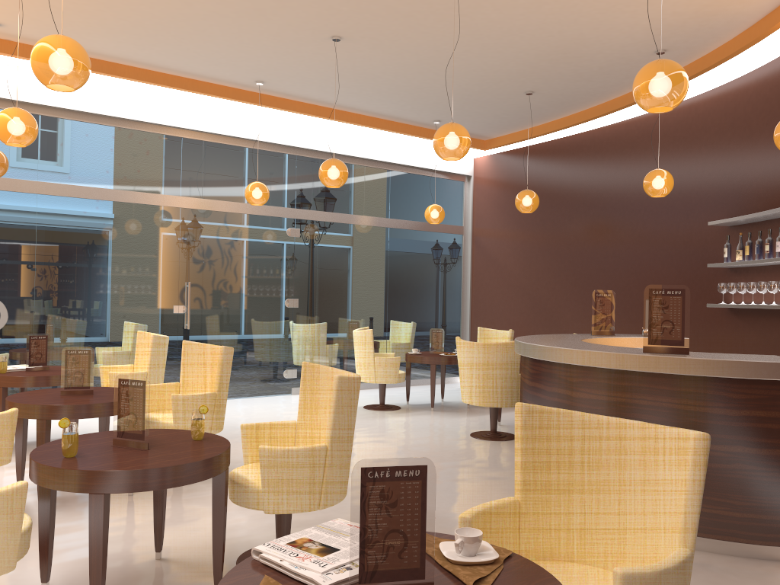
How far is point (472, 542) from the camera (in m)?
1.843
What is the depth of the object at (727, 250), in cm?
703.0
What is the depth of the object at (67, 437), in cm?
294.2
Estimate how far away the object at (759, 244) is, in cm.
654.2
